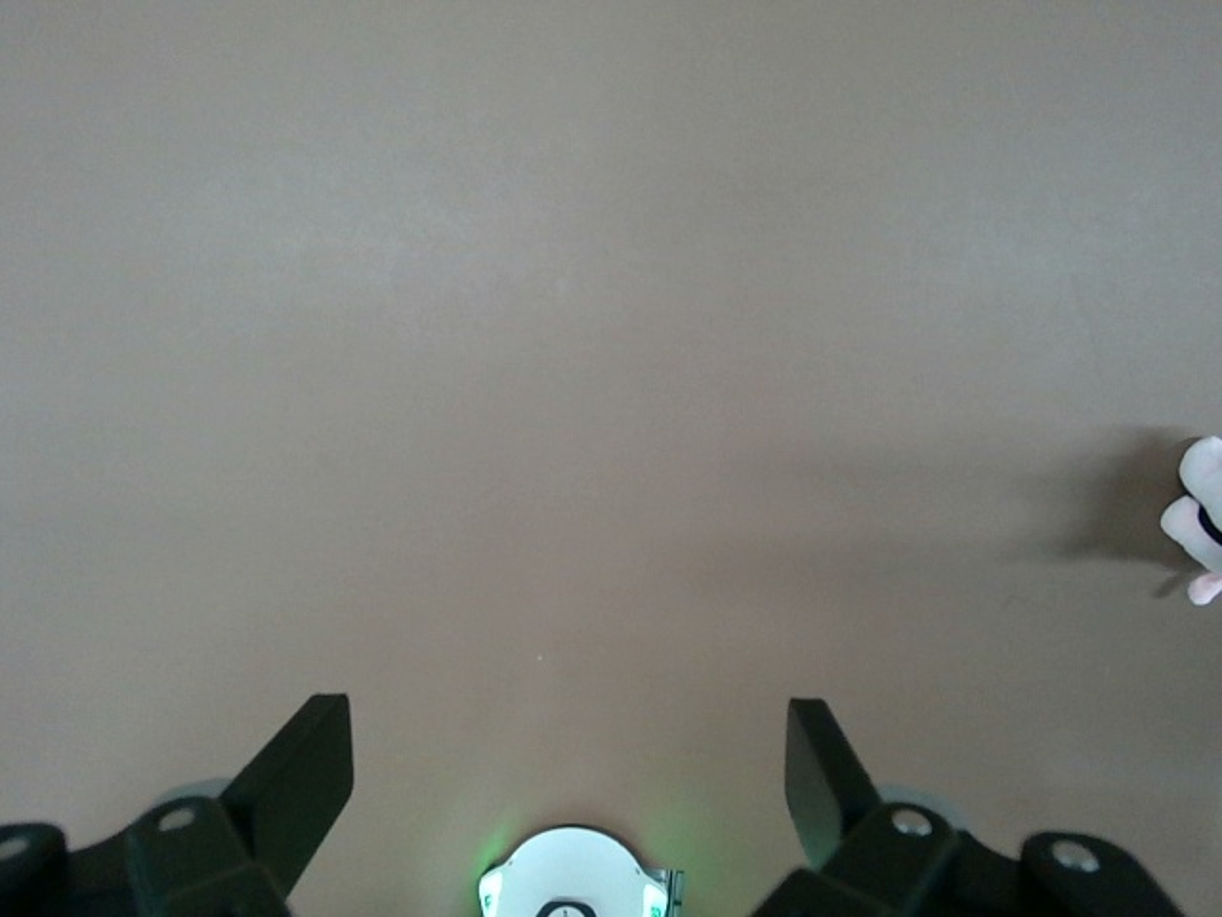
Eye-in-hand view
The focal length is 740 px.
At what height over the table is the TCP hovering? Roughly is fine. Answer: 48cm
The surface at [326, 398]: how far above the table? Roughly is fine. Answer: 0cm
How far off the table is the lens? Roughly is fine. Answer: 63cm
